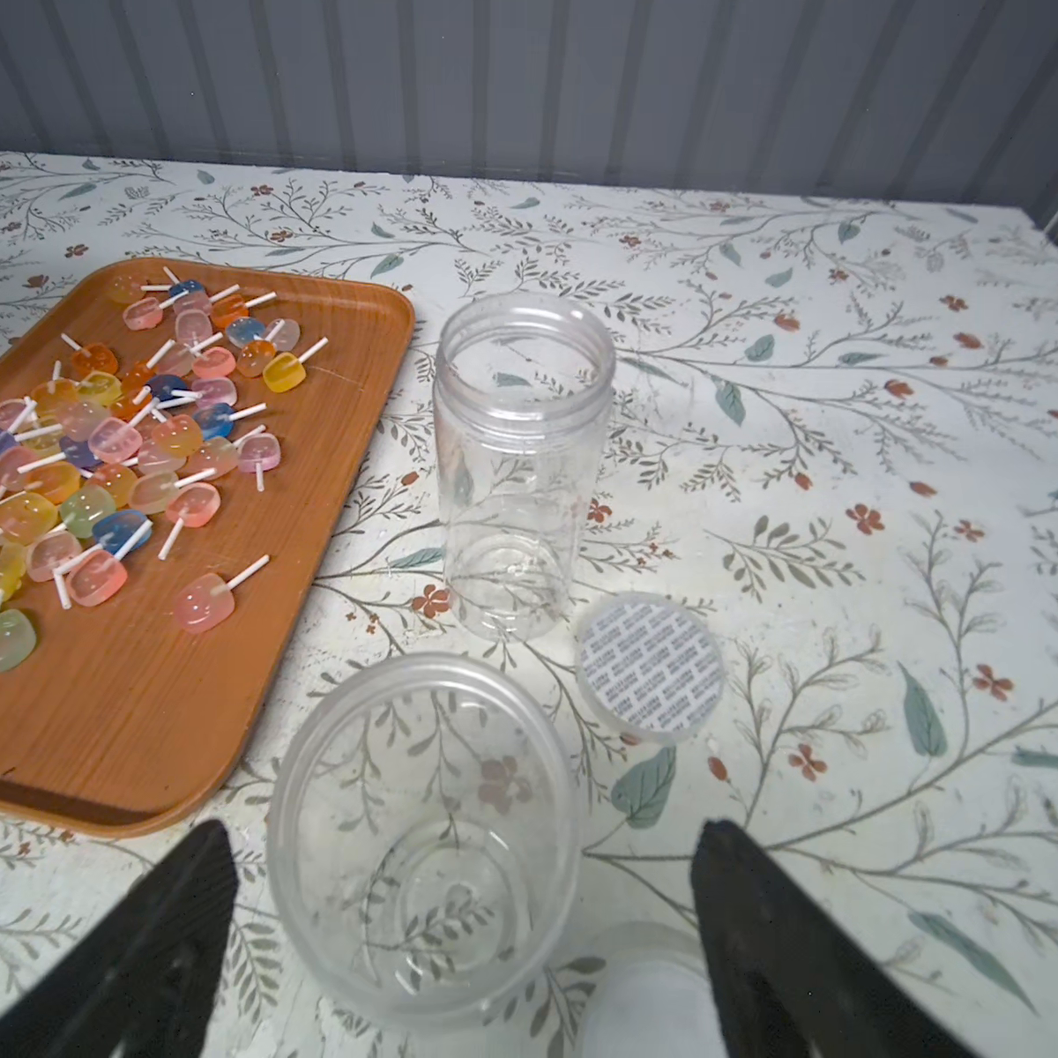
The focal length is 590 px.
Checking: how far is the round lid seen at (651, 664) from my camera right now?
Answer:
The round lid seen at (651, 664) sits about 22.4 cm away.
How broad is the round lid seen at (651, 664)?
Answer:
I'd put it at 5.6 cm.
